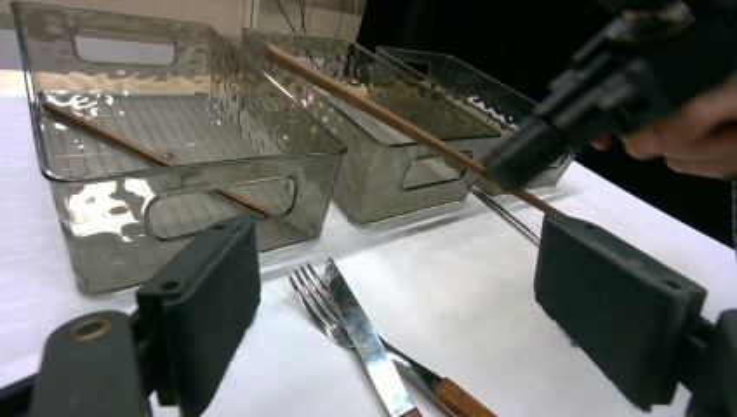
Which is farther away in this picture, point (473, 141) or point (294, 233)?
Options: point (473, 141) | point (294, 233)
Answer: point (473, 141)
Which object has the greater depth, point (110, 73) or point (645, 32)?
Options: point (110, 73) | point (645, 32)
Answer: point (110, 73)
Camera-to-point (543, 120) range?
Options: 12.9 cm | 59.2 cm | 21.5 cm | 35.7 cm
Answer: 21.5 cm
